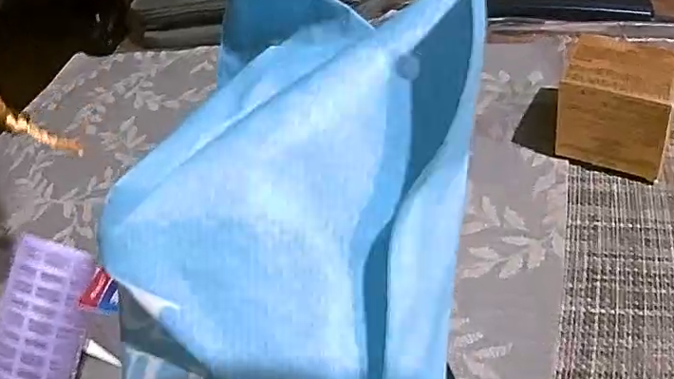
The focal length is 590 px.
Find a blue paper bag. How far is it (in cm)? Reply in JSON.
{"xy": [313, 252], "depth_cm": 7.8}
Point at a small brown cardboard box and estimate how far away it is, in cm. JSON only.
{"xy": [616, 109], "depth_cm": 24.0}
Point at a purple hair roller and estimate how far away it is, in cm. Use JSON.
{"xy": [37, 336], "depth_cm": 21.7}
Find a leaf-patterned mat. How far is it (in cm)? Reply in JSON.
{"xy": [505, 234], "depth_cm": 25.3}
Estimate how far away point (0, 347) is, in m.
0.22
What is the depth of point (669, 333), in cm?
19.3
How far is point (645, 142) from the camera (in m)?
0.24
